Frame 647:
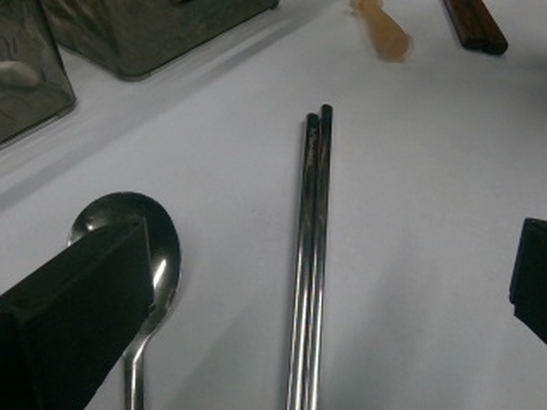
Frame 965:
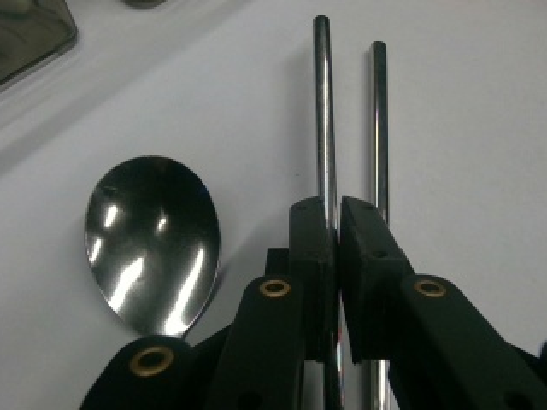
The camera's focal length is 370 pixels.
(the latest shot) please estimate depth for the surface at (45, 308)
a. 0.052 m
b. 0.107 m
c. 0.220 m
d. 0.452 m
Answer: b
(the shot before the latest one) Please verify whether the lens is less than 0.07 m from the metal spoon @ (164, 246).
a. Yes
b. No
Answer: b
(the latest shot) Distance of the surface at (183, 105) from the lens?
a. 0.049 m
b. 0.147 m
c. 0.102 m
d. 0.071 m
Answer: b
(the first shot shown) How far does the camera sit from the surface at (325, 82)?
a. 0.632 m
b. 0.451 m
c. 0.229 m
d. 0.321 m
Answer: c
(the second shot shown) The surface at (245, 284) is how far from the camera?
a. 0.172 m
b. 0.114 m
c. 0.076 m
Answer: b
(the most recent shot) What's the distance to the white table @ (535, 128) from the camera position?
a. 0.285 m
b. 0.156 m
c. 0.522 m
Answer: b
